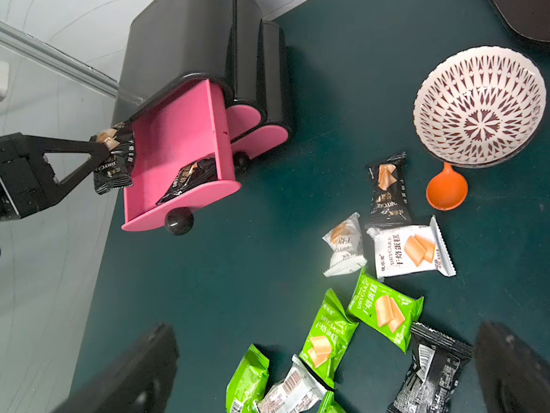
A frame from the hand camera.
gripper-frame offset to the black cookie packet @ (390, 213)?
8.2 cm to the right, 12.1 cm down and 24.2 cm forward
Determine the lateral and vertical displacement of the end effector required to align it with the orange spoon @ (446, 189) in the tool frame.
13.6 cm to the right and 8.5 cm down
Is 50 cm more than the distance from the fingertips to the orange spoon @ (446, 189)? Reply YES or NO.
YES
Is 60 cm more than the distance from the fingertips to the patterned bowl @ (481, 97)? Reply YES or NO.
YES
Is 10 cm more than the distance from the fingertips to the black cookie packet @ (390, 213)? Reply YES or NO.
NO
